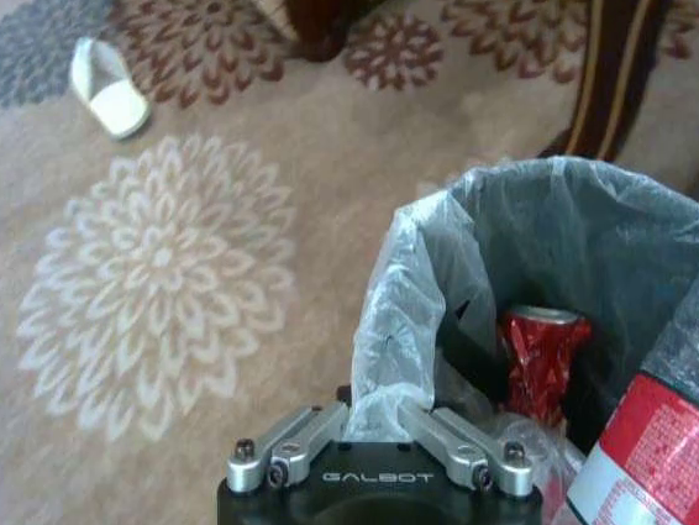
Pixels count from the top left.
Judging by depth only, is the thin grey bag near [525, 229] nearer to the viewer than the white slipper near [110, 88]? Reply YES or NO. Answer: YES
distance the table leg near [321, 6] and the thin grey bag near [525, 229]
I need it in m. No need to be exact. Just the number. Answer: 0.71
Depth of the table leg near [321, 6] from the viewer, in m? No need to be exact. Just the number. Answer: 0.83
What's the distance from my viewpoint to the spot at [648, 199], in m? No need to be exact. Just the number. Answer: 0.22
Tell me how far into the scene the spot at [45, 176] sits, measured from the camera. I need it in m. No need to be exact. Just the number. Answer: 0.80
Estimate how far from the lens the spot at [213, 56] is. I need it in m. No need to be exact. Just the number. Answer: 0.95
